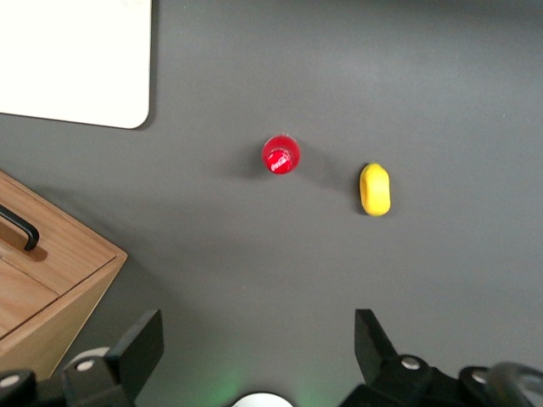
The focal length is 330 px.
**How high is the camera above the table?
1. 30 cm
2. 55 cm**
2

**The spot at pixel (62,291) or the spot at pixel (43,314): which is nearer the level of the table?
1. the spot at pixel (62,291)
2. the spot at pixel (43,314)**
1

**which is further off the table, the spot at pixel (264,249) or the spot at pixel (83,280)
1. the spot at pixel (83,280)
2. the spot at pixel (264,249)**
1

